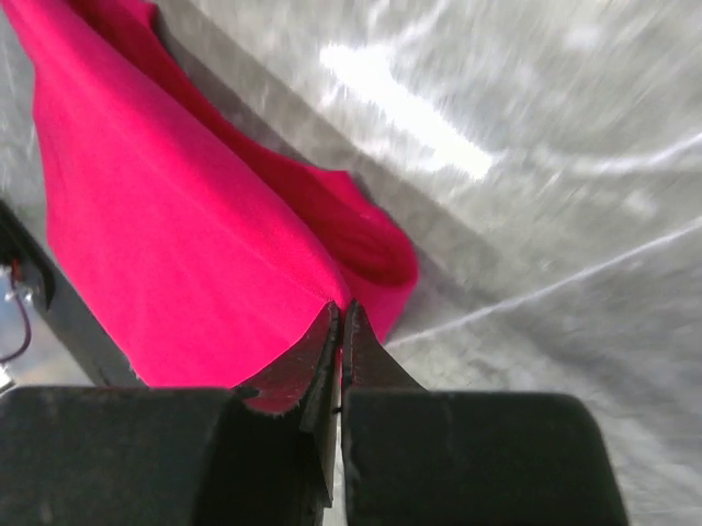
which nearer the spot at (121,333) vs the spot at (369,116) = the spot at (369,116)
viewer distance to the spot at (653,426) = 14.5 centimeters
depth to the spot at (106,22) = 21.9 centimeters
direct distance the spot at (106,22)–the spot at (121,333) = 21.9 centimeters
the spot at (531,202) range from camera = 14.2 centimeters
